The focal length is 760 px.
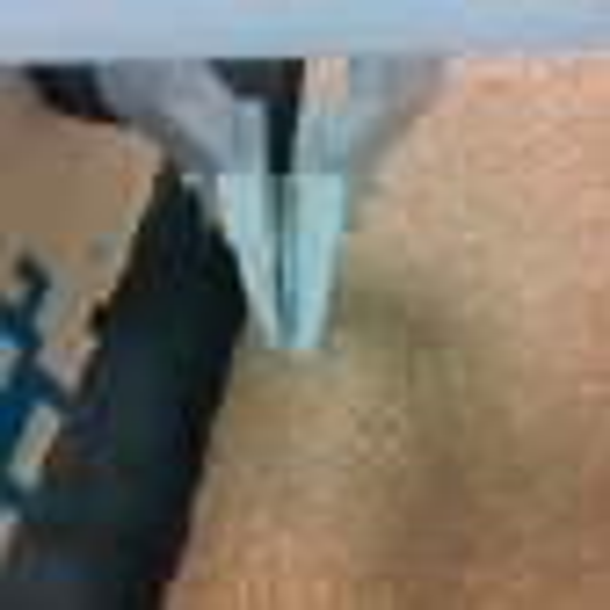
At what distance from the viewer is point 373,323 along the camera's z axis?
1.109ft

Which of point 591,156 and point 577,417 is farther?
point 591,156

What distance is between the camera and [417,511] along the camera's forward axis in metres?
0.30

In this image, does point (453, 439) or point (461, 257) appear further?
point (461, 257)

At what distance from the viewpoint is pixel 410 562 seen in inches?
11.33

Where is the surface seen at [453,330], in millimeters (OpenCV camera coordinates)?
(61, 10, 329)

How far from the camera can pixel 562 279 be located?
33.1 cm

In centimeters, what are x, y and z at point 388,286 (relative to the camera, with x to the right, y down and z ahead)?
(3.4, -0.9, 34.5)

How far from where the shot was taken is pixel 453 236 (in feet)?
1.15

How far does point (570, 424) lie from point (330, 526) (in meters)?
0.10

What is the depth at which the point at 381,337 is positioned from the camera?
334 mm

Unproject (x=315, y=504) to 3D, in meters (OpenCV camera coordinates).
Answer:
(0.001, 0.079, 0.304)

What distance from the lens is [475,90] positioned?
0.39 meters

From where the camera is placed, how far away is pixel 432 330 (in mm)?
331

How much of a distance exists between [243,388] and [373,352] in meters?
0.06

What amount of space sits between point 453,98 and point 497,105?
0.02 meters

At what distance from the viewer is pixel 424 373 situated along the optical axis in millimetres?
322

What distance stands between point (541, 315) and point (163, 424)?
16.3cm

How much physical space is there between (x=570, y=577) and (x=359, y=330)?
128mm

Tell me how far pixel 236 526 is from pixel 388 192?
17.1 centimetres
